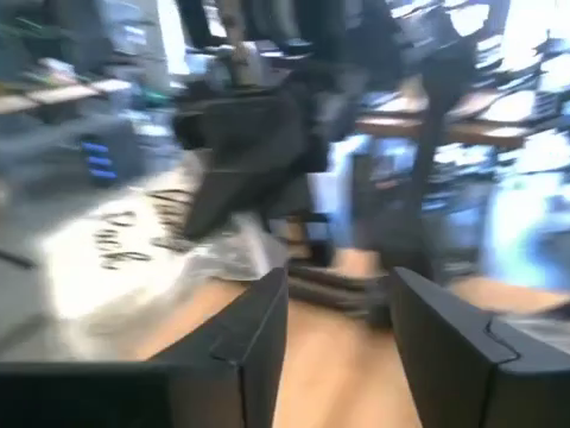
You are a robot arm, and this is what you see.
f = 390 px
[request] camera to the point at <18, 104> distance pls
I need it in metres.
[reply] 3.191 metres
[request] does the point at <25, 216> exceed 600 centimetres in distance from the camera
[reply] no
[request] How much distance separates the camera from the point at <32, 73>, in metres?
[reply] 3.296 metres
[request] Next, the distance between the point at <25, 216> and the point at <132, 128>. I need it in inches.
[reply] 45.6 inches
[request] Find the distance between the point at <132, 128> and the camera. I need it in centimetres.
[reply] 365.6 centimetres
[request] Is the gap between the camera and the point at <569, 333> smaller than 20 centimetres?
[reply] no
